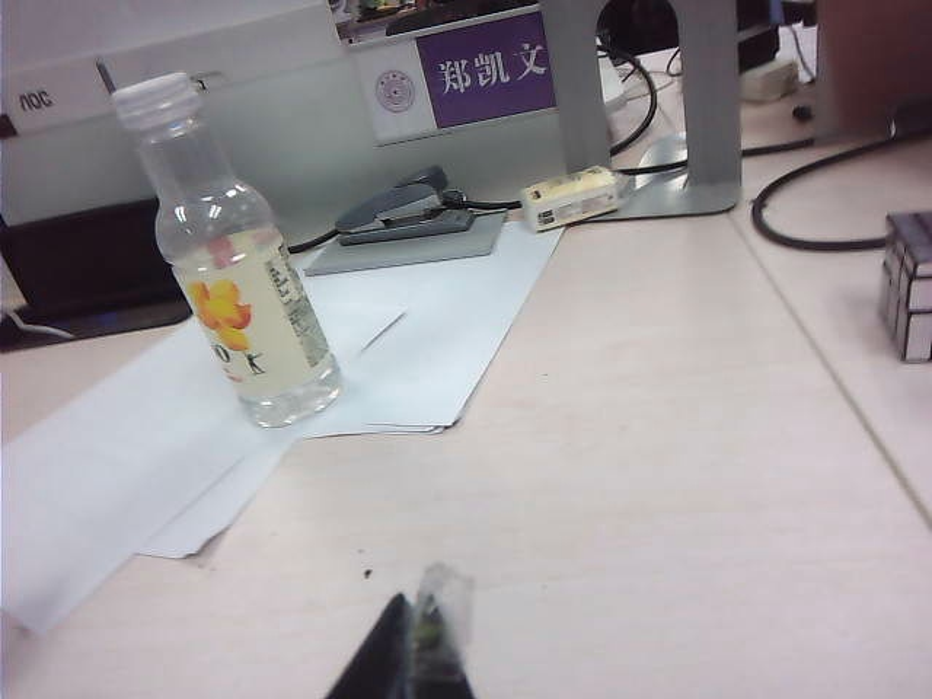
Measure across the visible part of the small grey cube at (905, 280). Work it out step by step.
True size ~ 7.7 cm
Edge pixels: (905, 211), (905, 361)
Apparent size = 361 - 211 = 150 px
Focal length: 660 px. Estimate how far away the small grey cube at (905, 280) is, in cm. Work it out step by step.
Distance from the camera = focal length * true size / apparent size = 660 * 7.7 / 150 = 33.9 cm
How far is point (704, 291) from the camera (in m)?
0.436
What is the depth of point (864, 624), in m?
0.226
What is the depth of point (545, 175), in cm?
63.5
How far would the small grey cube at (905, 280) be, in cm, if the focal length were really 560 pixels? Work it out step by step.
Distance from the camera = focal length * true size / apparent size = 560 * 7.7 / 150 = 28.7 cm
